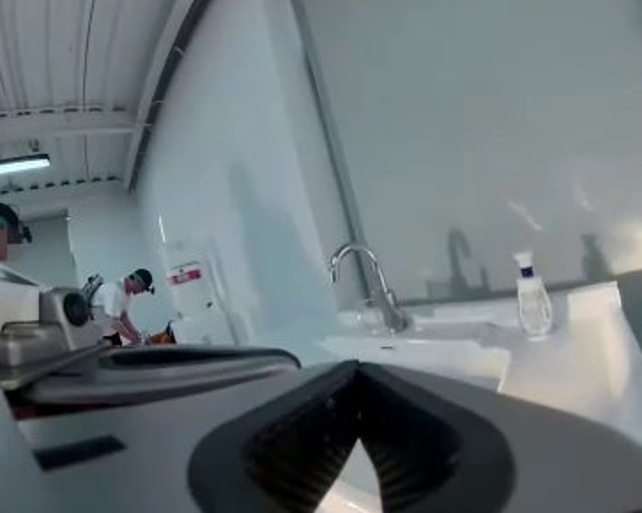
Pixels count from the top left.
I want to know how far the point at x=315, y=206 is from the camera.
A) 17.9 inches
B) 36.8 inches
B) 36.8 inches

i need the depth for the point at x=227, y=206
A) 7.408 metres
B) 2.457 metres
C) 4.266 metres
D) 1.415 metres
D) 1.415 metres

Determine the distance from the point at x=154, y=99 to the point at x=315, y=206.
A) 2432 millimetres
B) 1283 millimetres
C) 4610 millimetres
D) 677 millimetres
A) 2432 millimetres

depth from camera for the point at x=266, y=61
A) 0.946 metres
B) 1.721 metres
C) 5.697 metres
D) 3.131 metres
A) 0.946 metres

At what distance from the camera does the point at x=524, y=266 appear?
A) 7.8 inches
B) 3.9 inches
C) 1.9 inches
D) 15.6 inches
D) 15.6 inches

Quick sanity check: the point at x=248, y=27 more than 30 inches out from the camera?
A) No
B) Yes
B) Yes

